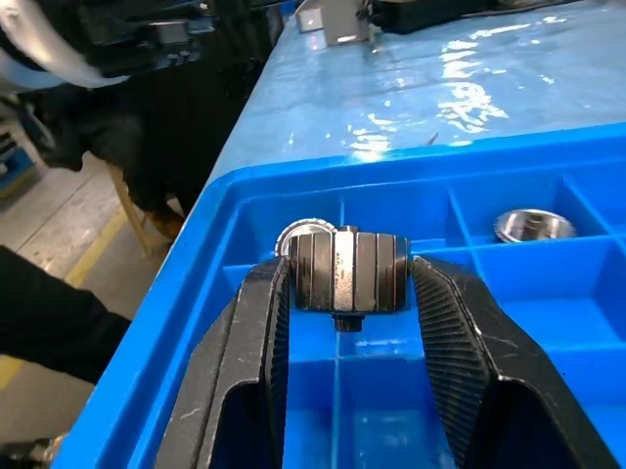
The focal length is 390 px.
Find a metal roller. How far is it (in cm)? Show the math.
Pixel: (350, 273)
Endpoints: (294, 278), (406, 278)
Size in the image = 406 - 294 = 112 px
Physical size ~ 3.0 cm
Distance from the camera = focal length * physical size / size in the image = 390 * 3.0 / 112 = 10.4 cm
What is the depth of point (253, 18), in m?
0.810
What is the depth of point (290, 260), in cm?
10.6
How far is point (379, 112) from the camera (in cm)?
38.1
